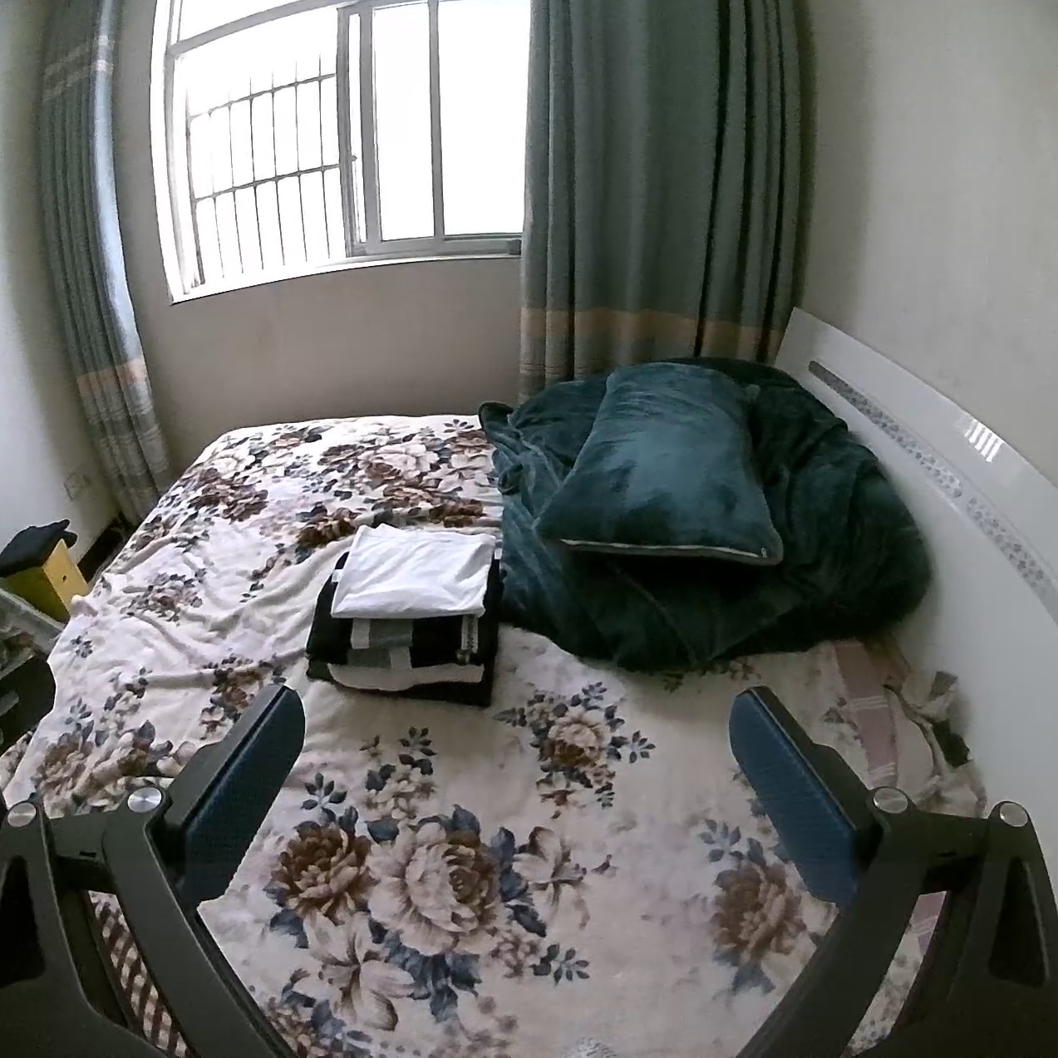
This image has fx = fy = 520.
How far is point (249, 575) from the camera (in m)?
1.112
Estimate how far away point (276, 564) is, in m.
1.136
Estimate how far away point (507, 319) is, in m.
1.710
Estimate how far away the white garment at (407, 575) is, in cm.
97.9
